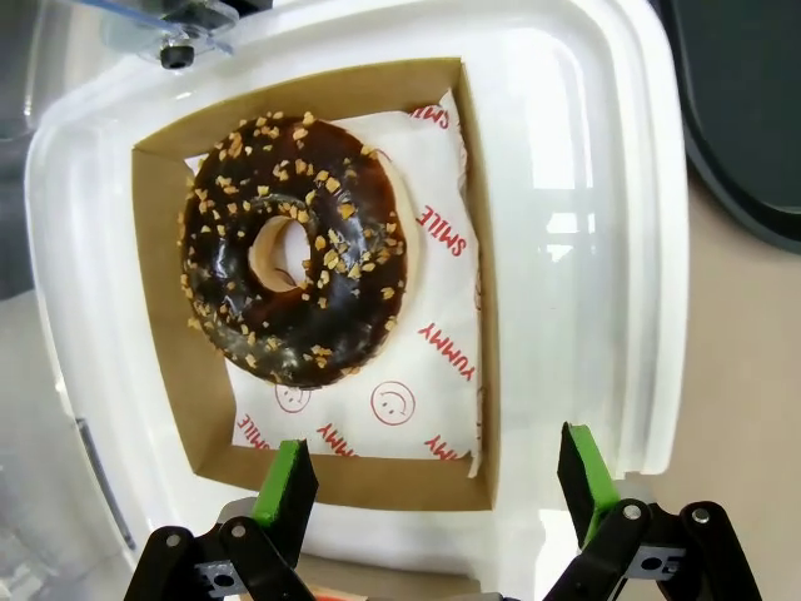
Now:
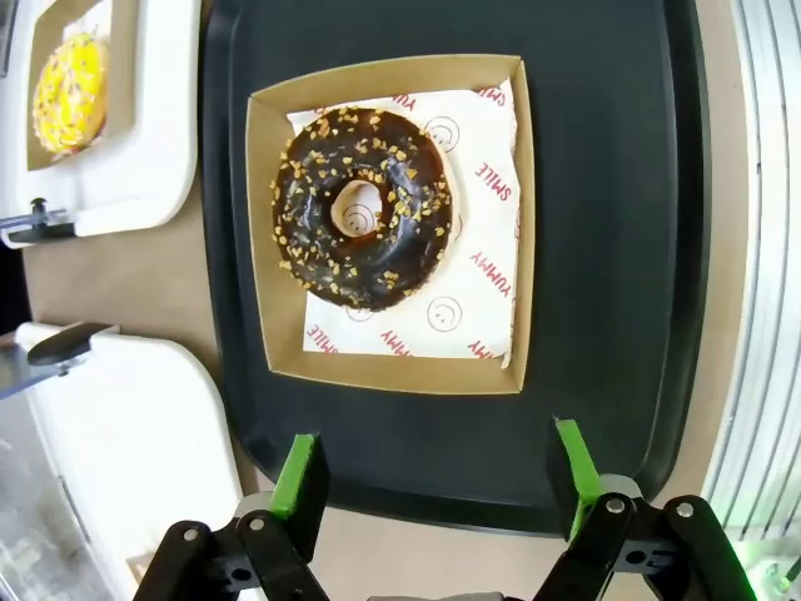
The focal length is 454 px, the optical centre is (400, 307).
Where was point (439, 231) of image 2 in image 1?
moved
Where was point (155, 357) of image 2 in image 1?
out of view
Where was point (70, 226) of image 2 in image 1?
out of view
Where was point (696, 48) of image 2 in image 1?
out of view
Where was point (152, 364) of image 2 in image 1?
out of view
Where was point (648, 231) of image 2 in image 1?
out of view
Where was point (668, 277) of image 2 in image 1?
out of view
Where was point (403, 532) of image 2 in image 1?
out of view
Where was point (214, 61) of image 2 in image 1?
out of view
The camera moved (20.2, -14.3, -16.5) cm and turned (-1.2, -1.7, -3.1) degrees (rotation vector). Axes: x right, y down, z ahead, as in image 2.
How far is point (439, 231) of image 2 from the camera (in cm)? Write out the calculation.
In image 1: it moved, so can't triangulate
Depth by eye ~ 18.7 cm
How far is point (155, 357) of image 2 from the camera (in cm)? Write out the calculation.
In image 1: out of view, so can't triangulate
Depth by eye ~ 27.5 cm
